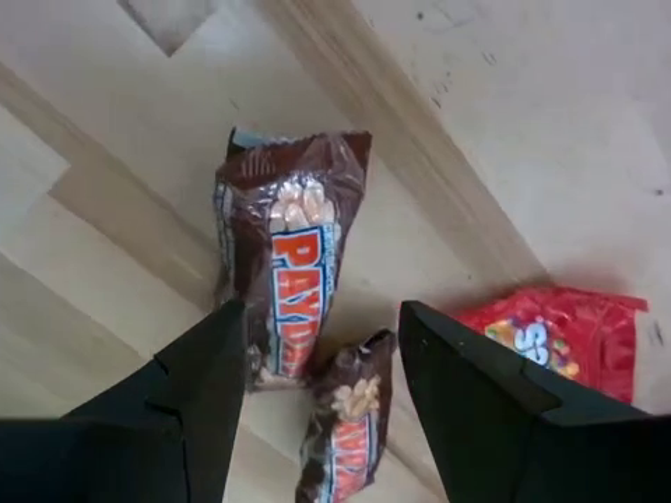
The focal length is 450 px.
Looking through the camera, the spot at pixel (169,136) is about 12.6 cm away.
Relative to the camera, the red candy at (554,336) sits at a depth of 16.3 cm.
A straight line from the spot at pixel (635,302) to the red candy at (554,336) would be 2.8 cm long.
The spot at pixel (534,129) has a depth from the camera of 13.4 cm.
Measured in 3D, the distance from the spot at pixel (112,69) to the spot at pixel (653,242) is 17.3 cm.
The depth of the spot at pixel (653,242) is 15.6 cm.
